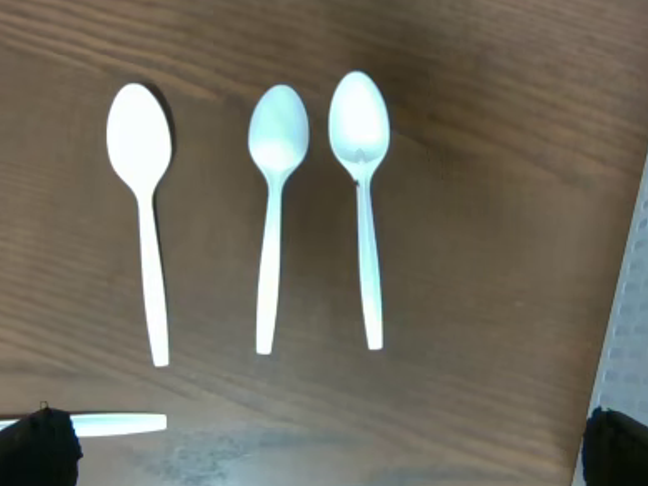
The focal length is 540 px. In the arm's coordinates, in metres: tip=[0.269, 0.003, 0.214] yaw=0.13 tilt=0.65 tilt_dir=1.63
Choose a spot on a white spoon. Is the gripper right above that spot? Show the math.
White spoon: pixel (137, 128)
Going straight down, the gripper lands at: (298, 380)
Offset right in the image ≈ -0.102 m
Offset up in the image ≈ 0.148 m
Image right, in the arm's axes = (cos(yaw), sin(yaw)) = (cos(0.13), sin(0.13)) = (0.992, 0.130)
Image up, in the arm's axes = (-sin(yaw), cos(yaw)) = (-0.130, 0.992)
Move = offset right × image right + offset up × image up = -0.102 × (0.992, 0.130) + 0.148 × (-0.130, 0.992) = (-0.120, 0.134) m
Goal = tip + move = (0.269, 0.003) + (-0.120, 0.134) = (0.149, 0.137) m
Length of the move = √((-0.120)² + 0.134²) = 0.180 m
Lined up (within 0.02 m)? 0.180 ≥ 0.02, so no
